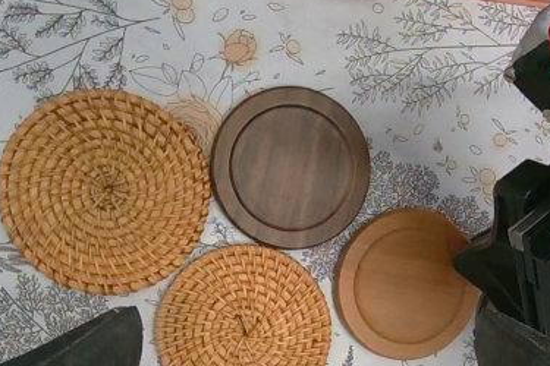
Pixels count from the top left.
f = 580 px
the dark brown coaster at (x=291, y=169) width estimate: 8.8 cm
